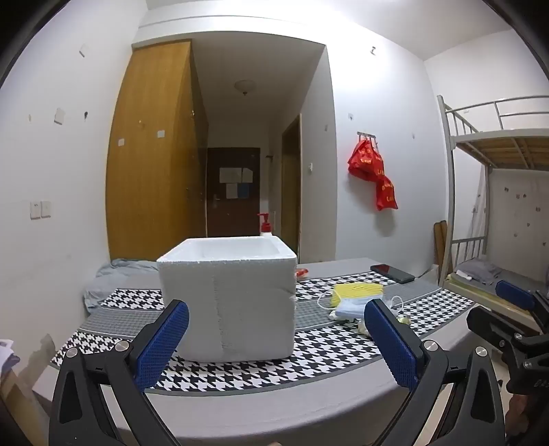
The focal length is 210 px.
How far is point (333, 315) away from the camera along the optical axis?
396mm

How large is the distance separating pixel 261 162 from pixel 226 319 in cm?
406.6

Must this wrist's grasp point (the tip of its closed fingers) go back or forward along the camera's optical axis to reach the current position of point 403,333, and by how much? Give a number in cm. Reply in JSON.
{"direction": "back", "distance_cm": 5.7}

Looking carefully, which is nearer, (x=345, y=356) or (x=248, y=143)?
(x=345, y=356)

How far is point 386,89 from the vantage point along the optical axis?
152.6 cm

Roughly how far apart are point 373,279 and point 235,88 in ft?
9.588

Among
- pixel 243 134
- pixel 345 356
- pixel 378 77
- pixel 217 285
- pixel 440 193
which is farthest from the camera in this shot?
pixel 243 134

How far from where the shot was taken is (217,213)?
395.7cm

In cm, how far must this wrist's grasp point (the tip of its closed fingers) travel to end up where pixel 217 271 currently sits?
13.4

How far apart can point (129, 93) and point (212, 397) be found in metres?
2.063

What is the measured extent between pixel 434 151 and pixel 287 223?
7.451 feet

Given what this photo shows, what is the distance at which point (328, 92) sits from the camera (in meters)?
1.506

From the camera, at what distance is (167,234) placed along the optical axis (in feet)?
4.720

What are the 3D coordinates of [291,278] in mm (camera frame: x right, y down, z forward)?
(20, 50, 265)

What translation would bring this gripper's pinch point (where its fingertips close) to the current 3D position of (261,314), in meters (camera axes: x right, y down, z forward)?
(-0.018, 0.064, 0.135)

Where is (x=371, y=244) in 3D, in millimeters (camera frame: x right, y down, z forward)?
(836, 51, 1717)

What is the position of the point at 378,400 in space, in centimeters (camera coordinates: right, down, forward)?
(13.5, 21.3, 19.2)

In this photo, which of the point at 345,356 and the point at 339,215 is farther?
the point at 339,215

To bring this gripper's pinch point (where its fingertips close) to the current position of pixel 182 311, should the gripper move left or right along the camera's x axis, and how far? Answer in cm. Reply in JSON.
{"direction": "left", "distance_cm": 5.0}

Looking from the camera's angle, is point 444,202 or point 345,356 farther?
point 444,202

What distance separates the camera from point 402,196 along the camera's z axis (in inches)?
68.08

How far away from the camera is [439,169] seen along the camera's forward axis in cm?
182.5

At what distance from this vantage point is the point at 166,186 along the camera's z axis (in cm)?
138.0

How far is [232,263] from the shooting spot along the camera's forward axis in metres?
0.247

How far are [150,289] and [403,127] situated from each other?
2.365m

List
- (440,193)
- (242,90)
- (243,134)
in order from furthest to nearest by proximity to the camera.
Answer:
(243,134), (242,90), (440,193)

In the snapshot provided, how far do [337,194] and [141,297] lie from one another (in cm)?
147.9
